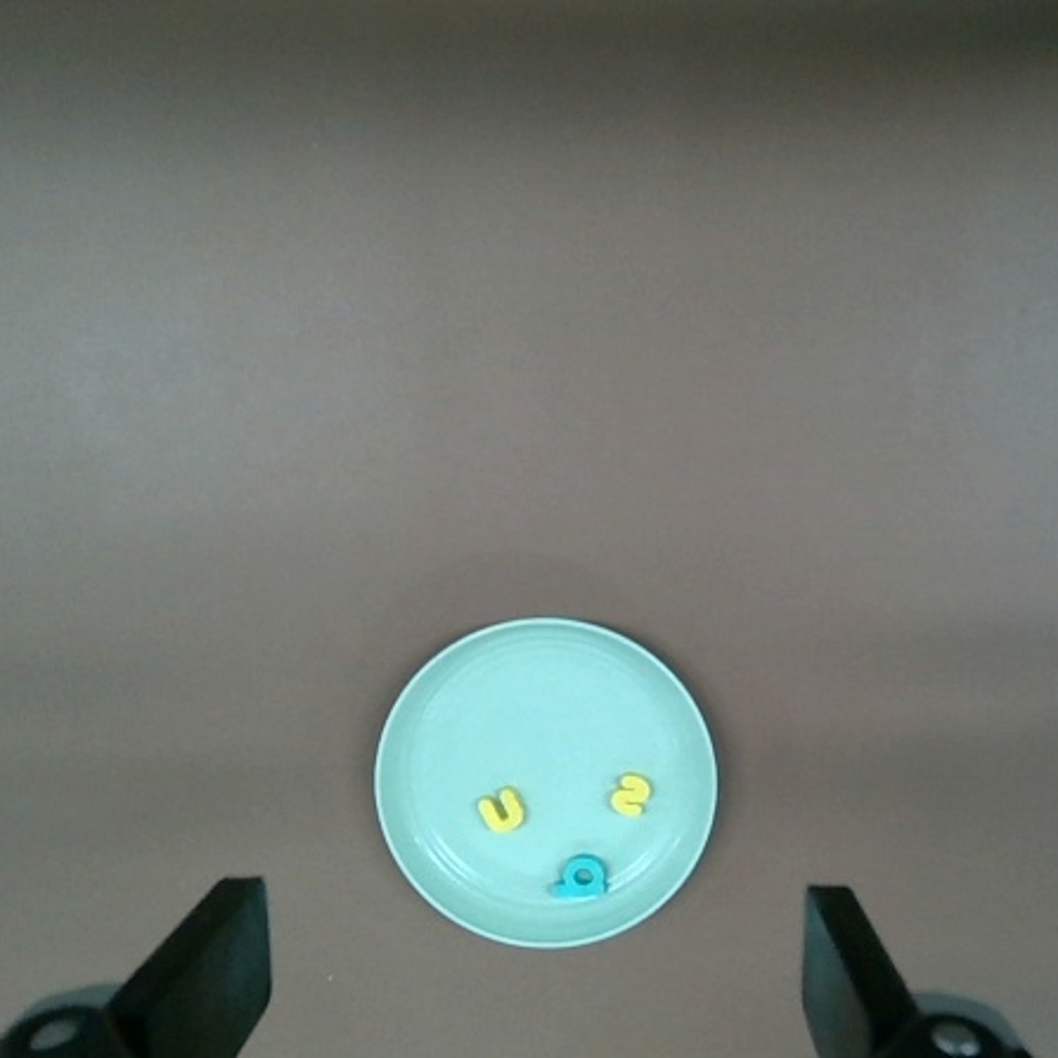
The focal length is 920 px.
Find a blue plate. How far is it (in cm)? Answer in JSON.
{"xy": [543, 786], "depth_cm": 54.9}
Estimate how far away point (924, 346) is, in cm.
52.1
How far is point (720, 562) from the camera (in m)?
0.536
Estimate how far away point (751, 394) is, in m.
0.525
